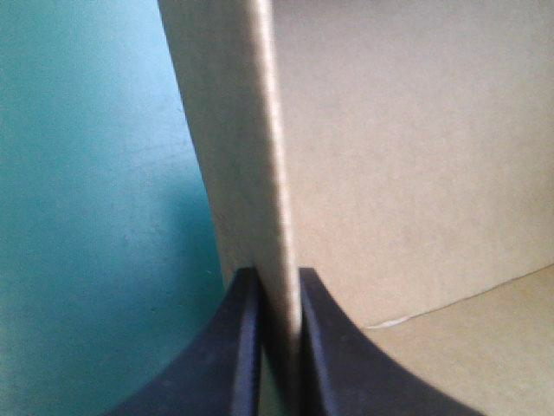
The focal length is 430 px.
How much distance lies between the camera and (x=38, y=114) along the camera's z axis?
28.9 cm

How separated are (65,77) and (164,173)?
9.5 centimetres

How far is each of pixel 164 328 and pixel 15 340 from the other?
8.6 centimetres

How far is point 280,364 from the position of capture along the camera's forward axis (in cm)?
10.7

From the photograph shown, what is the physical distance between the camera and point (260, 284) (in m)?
0.107

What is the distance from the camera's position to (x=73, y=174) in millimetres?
285

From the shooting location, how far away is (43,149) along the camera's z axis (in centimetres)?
28.5

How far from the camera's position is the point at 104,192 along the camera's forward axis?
28.8cm

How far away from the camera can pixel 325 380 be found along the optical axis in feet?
0.218

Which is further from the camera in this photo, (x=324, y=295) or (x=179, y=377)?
(x=324, y=295)

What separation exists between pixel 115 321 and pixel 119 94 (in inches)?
6.10

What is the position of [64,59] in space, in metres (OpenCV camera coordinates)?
(-0.146, -0.089, 0.301)

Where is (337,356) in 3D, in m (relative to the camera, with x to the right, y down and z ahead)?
(0.011, 0.029, 0.074)

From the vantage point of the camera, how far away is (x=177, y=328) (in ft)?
0.929

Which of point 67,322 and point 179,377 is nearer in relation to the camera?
point 179,377

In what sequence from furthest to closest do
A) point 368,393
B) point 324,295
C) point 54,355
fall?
point 54,355 → point 324,295 → point 368,393

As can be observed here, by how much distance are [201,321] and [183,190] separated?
3.55 inches
